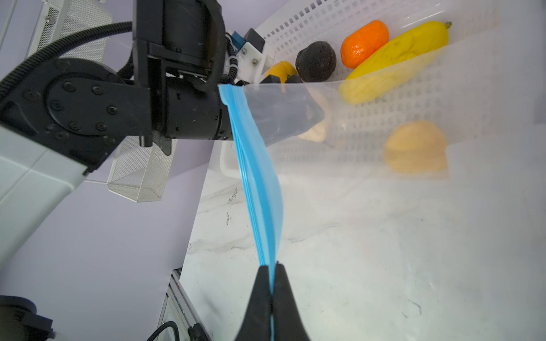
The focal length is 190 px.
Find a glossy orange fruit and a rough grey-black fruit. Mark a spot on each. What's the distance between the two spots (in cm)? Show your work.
Glossy orange fruit: pixel (364, 41), depth ≈ 25.4 cm
Rough grey-black fruit: pixel (315, 59), depth ≈ 30.7 cm
Gap across the image ≈ 5.3 cm
Depth gap = 30.7 − 25.4 = 5.3 cm
Distance = √(gap across the image² + depth gap²) = √(5.3² + 5.3²) = 7.5 cm
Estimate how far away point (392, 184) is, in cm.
24.4
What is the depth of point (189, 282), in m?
0.55
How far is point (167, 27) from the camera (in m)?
0.15
